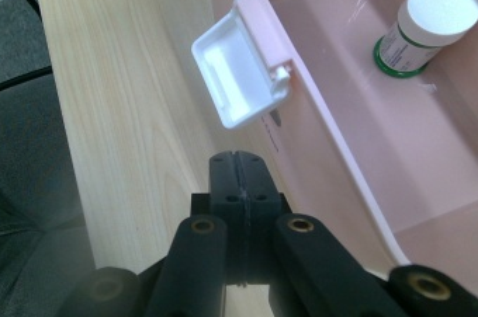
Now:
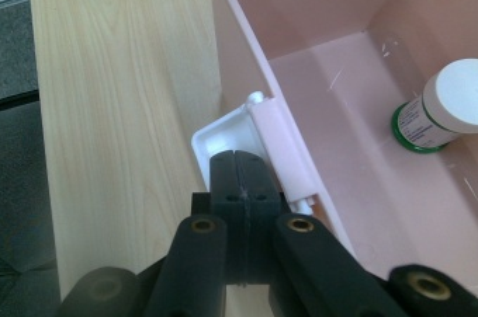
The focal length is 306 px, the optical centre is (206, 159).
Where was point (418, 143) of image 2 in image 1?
[398, 68]
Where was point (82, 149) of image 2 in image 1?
[94, 100]
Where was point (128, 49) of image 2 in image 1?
[128, 8]
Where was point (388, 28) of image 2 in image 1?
out of view
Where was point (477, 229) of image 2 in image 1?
[453, 139]
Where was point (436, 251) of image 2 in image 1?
[417, 161]
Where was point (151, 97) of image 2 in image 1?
[152, 49]
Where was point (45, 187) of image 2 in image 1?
[61, 148]
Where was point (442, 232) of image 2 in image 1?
[422, 144]
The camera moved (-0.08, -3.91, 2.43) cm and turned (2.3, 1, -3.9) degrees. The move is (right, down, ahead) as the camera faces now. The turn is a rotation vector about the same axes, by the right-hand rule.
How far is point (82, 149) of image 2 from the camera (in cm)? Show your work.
Match in image 1: (94, 100)
Lens distortion: small
Without the rotation = (94, 100) rotated by (-2.3, -1, 3.9) degrees = (93, 105)
Disparity in y = 105 - 149 = -44 px
Pixels from centre = 105 - 159 = -54 px
Depth = (focal length * move down - pixels from centre * move ahead) / disparity = (306 * (-3.91) - (-54) * 2.43) / (-44) = (-1196.46 - (-131.22)) / (-44) = -1065.24 / (-44) = 24.2 cm
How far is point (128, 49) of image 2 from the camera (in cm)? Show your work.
Match in image 1: (128, 8)
Lens distortion: small
Without the rotation = (128, 8) rotated by (-2.3, -1, 3.9) degrees = (134, 17)
Disparity in y = 17 - 49 = -32 px
Pixels from centre = 17 - 159 = -142 px
Depth = (focal length * move down - pixels from centre * move ahead) / disparity = (306 * (-3.91) - (-142) * 2.43) / (-32) = (-1196.46 - (-345.06)) / (-32) = -851.4 / (-32) = 26.6 cm
